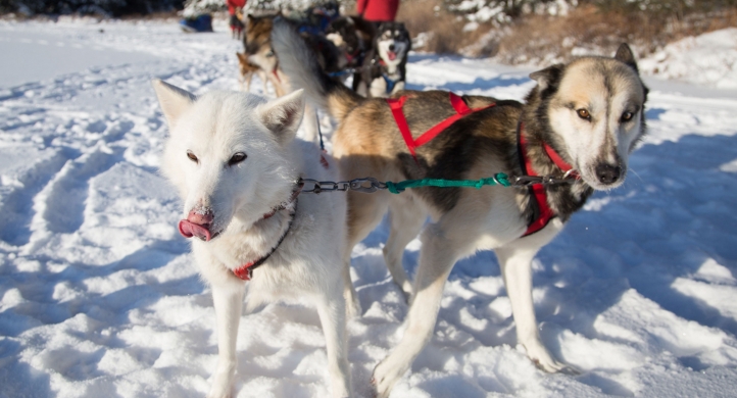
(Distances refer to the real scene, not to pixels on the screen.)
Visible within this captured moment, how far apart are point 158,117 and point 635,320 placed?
5.76m

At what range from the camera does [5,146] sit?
4278mm

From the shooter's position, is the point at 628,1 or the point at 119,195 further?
the point at 628,1

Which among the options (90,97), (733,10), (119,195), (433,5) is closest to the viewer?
(119,195)

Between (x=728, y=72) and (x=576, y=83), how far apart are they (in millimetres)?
7568

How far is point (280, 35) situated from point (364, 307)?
165 centimetres

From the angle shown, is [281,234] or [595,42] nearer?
[281,234]

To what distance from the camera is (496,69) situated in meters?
9.50

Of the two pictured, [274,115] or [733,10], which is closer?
[274,115]

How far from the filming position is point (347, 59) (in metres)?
6.46

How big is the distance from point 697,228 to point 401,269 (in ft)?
7.32

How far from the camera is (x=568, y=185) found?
80.7 inches

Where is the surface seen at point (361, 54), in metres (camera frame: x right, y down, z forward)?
(-0.11, -2.22, 6.61)

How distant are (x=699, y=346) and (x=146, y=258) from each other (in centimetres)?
306

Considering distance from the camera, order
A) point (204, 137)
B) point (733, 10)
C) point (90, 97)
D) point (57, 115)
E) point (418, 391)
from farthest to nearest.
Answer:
point (733, 10) → point (90, 97) → point (57, 115) → point (418, 391) → point (204, 137)

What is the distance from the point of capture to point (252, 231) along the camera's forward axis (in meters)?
1.68

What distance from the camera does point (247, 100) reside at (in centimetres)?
167

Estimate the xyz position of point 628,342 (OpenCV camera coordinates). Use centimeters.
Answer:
(125, 69, 216)

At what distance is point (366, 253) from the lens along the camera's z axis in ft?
10.1

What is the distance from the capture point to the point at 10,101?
19.8ft

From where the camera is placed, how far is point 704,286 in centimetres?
252

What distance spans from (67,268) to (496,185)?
2543mm

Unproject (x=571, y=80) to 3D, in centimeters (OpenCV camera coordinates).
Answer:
(90, -53, 197)
